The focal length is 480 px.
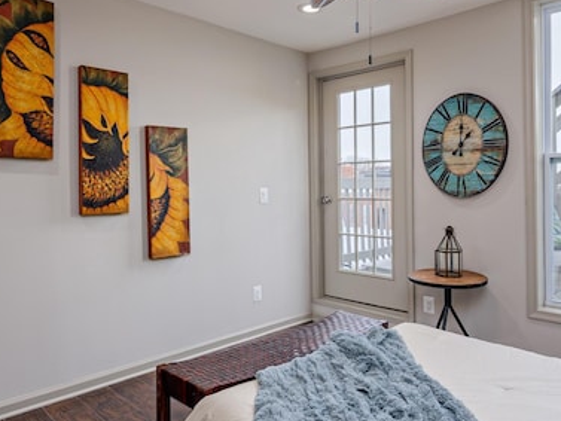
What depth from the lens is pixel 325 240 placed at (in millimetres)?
4468

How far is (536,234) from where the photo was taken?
3098 mm

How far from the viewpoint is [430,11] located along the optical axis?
3366 mm

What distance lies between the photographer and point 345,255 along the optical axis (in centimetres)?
432

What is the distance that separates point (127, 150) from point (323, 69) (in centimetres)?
201

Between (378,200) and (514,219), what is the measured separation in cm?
116

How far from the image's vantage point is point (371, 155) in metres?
4.09

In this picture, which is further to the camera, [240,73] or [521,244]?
[240,73]

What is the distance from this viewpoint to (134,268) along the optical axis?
10.5 feet

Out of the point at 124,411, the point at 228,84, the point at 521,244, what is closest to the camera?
the point at 124,411

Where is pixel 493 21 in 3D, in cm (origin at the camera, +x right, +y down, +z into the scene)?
(143, -127, 325)

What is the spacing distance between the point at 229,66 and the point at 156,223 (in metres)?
1.38

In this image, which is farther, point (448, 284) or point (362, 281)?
point (362, 281)

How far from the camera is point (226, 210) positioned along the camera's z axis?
3731mm

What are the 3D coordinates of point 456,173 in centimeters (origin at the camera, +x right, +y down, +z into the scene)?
(127, -27, 345)

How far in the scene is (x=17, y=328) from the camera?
267cm

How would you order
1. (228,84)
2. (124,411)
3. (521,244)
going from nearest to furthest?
1. (124,411)
2. (521,244)
3. (228,84)

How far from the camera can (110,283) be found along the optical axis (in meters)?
3.07

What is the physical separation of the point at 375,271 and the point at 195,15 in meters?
2.46

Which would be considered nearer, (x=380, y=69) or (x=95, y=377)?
(x=95, y=377)

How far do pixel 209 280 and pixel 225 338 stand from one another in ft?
1.61

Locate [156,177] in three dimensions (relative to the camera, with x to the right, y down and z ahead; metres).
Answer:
(-0.83, -0.22, 3.24)

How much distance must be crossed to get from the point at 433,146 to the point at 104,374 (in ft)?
9.07
